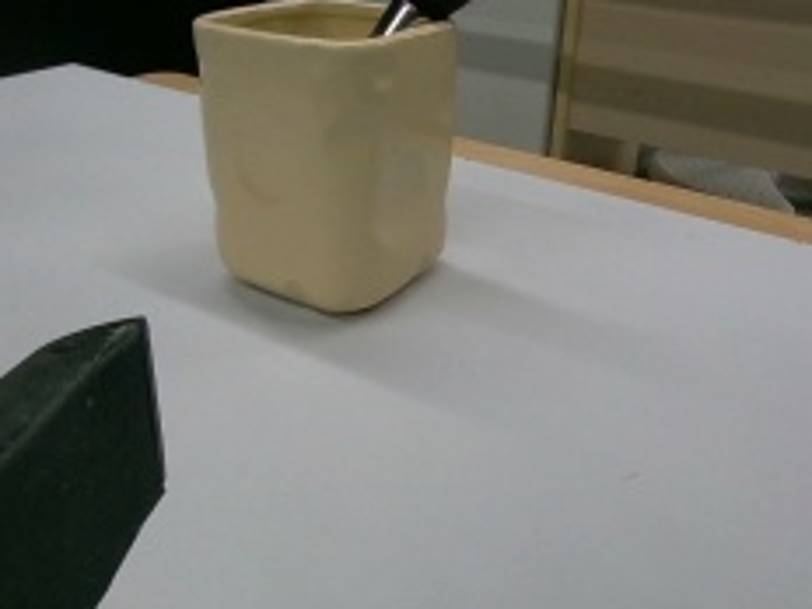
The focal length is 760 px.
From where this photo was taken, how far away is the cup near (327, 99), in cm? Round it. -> 26
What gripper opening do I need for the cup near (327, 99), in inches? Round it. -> 4
